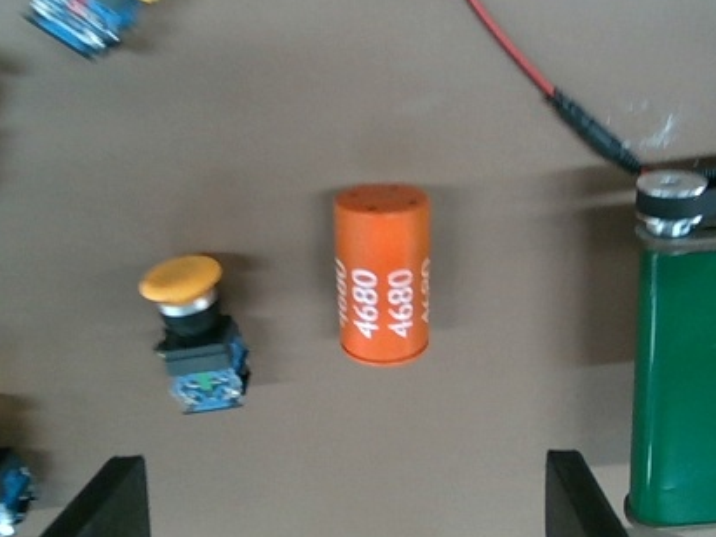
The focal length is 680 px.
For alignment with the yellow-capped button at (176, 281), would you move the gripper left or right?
Left

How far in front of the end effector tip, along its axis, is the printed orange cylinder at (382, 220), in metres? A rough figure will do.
0.14 m

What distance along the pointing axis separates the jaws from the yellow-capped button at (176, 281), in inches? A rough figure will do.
7 in

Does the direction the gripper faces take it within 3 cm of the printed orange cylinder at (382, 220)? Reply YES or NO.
NO

